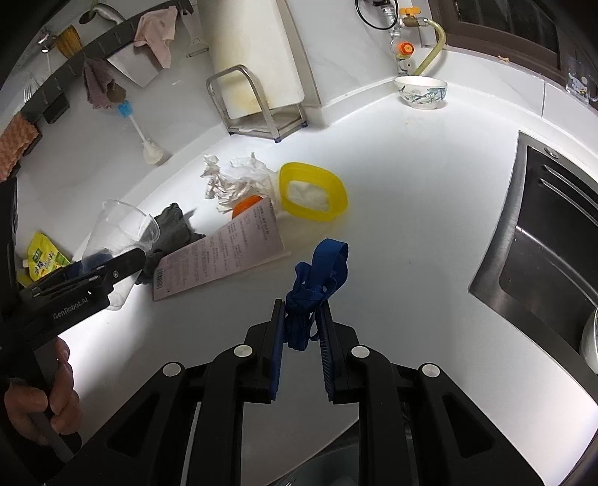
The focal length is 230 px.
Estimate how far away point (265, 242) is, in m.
0.205
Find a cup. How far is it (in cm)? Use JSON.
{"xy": [123, 228], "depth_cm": 16.4}
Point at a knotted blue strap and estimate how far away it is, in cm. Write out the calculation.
Position in the image: (320, 279)
Endpoints: (287, 343), (336, 241)
Span in the image = sqrt((336 - 287)^2 + (343 - 241)^2) = 113 px
Real span: about 6.1 cm
Depth = focal length * real span / span in the image = 230 * 6.1 / 113 = 12.4 cm
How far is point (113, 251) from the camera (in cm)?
16.0
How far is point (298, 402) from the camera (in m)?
0.138
